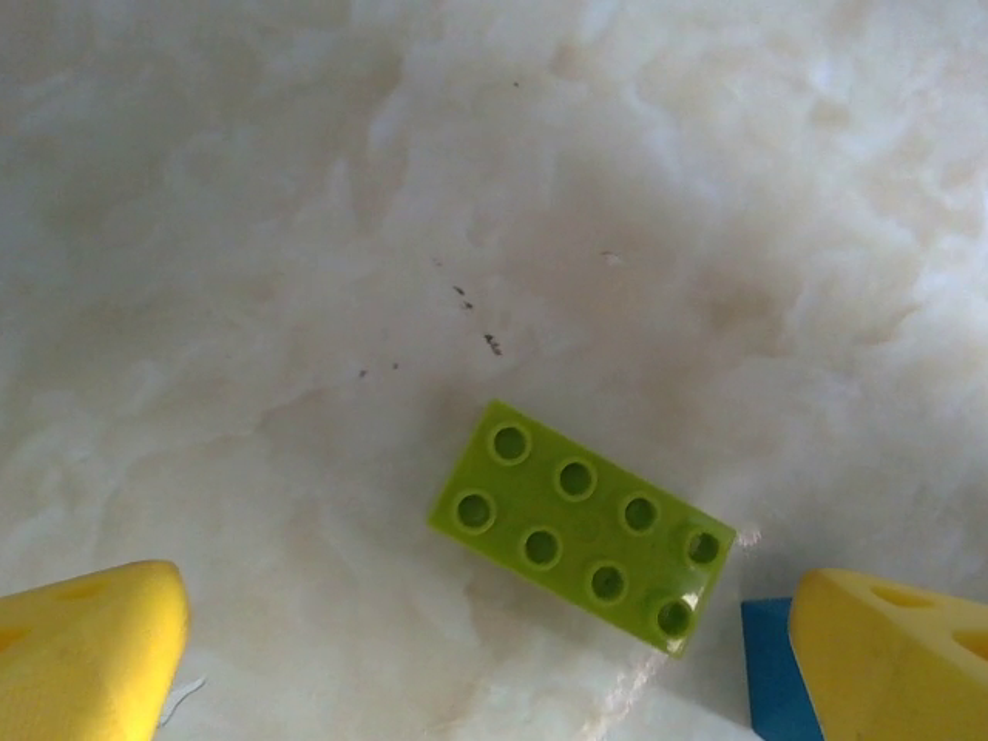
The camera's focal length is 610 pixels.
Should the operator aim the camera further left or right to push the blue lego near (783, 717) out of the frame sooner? left
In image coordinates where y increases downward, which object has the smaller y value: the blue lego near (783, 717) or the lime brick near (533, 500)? the lime brick
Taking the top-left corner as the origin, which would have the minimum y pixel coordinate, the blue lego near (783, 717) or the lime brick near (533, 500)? the lime brick
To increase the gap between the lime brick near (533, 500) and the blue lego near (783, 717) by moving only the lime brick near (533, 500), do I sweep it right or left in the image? left
